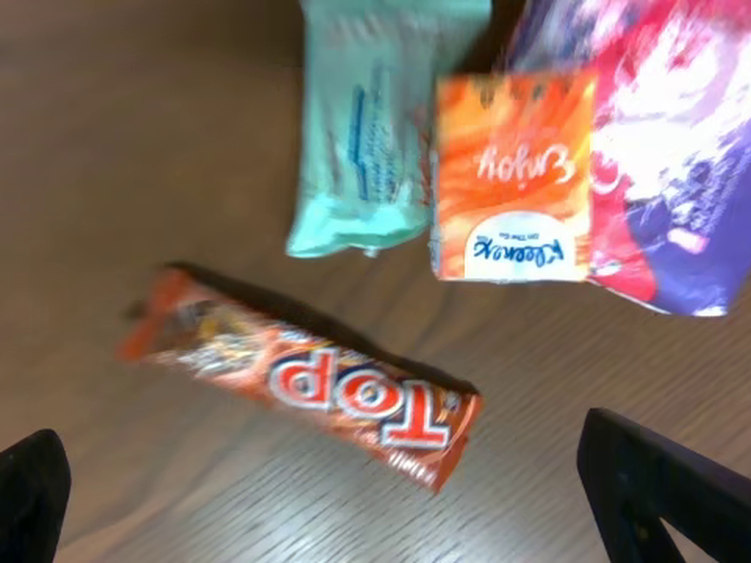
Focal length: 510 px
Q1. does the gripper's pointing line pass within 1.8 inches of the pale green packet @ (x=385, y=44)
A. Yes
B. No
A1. B.

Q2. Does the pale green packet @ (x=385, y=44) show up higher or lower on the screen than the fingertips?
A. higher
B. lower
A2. A.

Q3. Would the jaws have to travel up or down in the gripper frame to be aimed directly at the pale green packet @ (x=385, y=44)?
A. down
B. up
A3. B.

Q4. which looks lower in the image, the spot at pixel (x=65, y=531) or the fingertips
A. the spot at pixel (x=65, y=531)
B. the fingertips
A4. A.

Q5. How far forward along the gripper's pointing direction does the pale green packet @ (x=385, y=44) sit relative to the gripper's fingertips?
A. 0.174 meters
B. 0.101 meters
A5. A.

